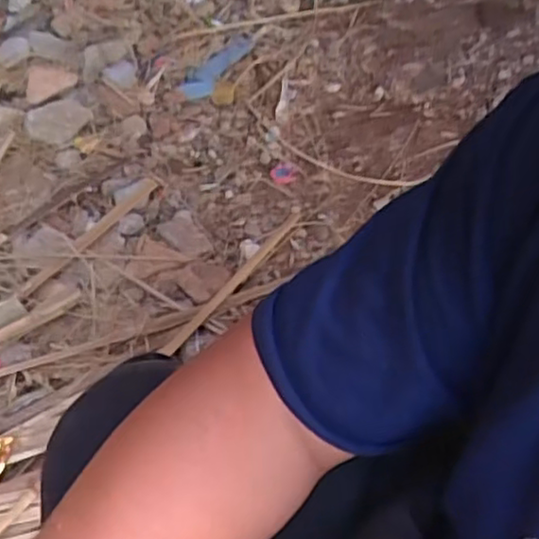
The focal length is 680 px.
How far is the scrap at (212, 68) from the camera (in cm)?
118.9
